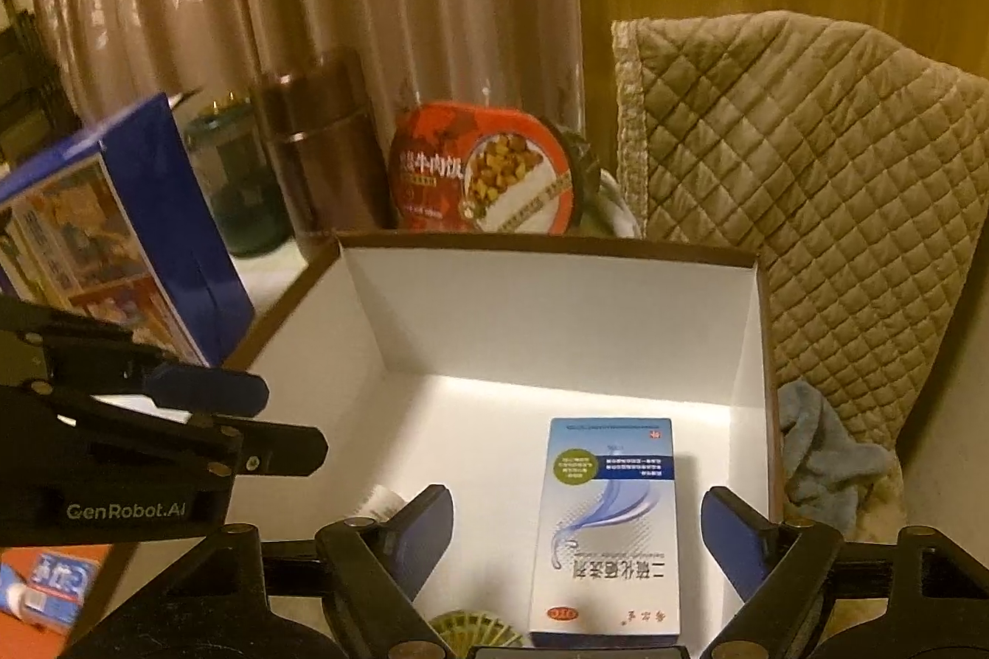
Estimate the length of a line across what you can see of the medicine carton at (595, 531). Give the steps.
True span ≈ 6.3 cm
Edge pixels: (538, 531), (676, 531)
Span in the image = 676 − 538 = 138 px
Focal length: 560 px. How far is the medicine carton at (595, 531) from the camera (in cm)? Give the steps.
Depth = focal length × true span ÷ span in the image = 560 × 6.3 ÷ 138 = 25.6 cm
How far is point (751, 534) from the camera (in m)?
0.10
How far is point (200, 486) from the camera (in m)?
0.11
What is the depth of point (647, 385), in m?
0.34
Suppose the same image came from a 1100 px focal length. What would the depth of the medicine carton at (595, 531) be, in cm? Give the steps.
Depth = focal length × true span ÷ span in the image = 1100 × 6.3 ÷ 138 = 50.2 cm
